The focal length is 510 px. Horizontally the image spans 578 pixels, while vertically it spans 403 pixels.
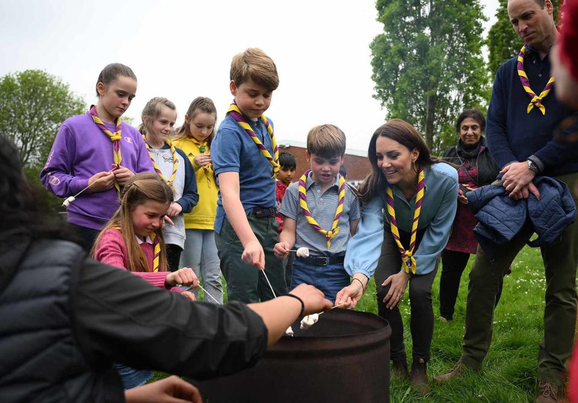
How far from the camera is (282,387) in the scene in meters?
1.85

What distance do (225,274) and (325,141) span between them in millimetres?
1060

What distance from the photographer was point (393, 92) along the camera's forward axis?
94.3 ft

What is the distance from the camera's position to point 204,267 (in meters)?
4.30

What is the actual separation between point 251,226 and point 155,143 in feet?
5.98

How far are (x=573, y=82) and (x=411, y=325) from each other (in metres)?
2.48

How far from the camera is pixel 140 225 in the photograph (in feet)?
9.70

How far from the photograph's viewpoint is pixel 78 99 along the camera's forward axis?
3297 centimetres

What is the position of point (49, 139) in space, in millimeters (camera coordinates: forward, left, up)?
(29375, 13735, 3563)

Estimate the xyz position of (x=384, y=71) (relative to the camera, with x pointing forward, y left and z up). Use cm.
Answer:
(2892, -538, 732)

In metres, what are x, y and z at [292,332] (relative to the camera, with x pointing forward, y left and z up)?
(2.41, -0.02, -0.62)

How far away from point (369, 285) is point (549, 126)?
11.4ft

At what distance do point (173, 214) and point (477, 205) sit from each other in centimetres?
220

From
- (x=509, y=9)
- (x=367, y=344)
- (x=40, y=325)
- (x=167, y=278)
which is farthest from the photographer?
(x=509, y=9)

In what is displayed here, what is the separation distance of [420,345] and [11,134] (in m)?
29.5

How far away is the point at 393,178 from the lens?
3236 mm

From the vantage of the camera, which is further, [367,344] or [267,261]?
[267,261]

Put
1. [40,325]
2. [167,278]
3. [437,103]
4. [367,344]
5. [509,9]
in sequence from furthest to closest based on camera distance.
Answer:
[437,103]
[509,9]
[167,278]
[367,344]
[40,325]

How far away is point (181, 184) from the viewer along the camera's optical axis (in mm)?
4309

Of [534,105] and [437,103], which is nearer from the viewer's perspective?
[534,105]

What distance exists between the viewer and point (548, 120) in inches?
116

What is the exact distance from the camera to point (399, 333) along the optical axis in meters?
3.29

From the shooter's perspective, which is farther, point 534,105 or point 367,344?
point 534,105
